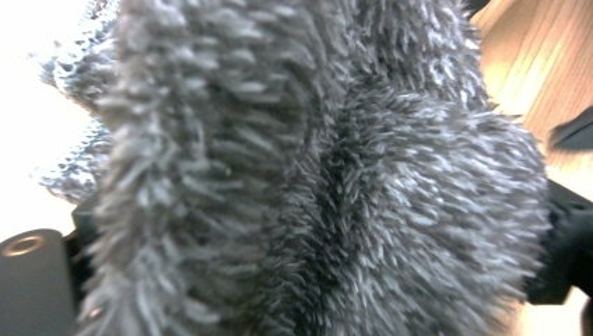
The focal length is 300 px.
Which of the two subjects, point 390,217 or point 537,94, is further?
point 537,94

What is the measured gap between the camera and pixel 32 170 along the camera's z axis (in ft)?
0.334

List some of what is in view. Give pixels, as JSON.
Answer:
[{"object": "cloth", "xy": [315, 174]}]

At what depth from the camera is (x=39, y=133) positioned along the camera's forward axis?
10.7cm

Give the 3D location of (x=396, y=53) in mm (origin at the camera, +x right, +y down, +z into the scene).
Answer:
(21, -25, 65)

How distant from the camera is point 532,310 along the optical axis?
0.274 feet

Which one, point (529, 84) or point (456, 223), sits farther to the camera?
point (529, 84)

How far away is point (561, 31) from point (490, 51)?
0.031 m

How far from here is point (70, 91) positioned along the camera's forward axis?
106 millimetres

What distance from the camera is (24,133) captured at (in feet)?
0.378

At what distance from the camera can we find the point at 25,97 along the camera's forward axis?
116mm

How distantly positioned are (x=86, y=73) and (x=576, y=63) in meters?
0.182

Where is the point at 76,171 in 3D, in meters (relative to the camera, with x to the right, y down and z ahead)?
(-0.074, 0.001, 0.101)

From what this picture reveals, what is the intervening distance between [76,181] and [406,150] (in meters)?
0.102

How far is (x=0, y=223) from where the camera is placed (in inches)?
4.06

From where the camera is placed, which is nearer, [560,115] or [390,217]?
[390,217]

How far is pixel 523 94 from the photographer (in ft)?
0.369

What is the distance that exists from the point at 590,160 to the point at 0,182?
208 mm
